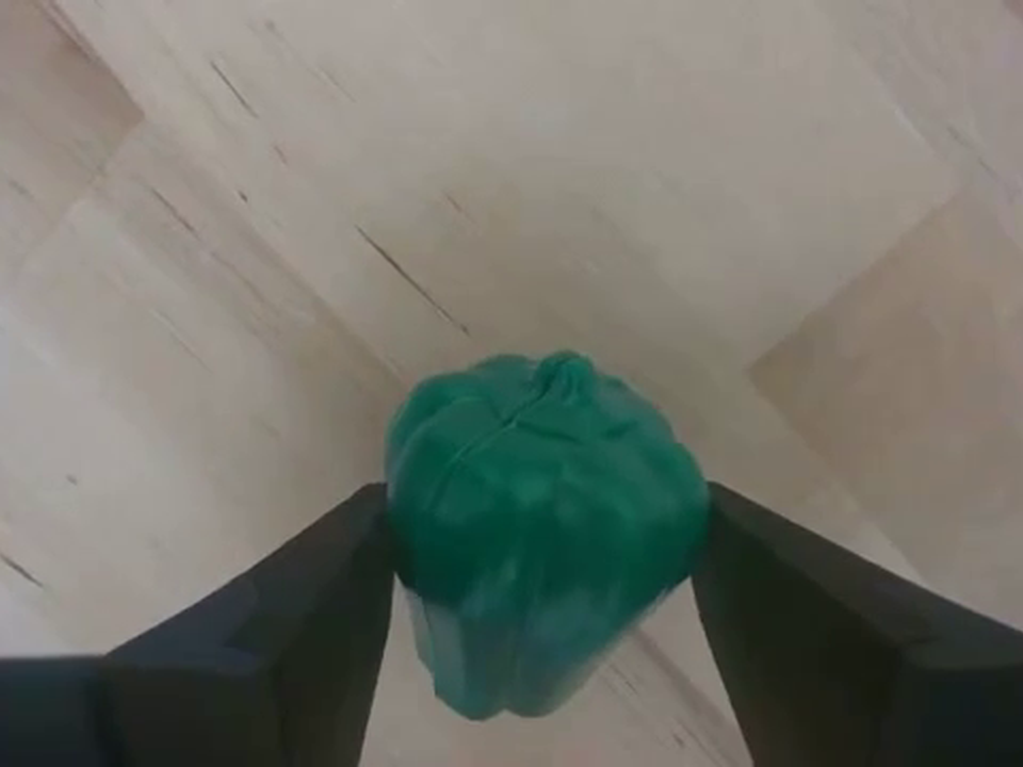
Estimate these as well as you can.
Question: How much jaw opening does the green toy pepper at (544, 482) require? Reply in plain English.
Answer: The estimated width of the green toy pepper at (544, 482) is 4.2 centimeters.

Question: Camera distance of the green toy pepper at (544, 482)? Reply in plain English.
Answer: From the lens, the green toy pepper at (544, 482) is about 8.4 centimeters away.

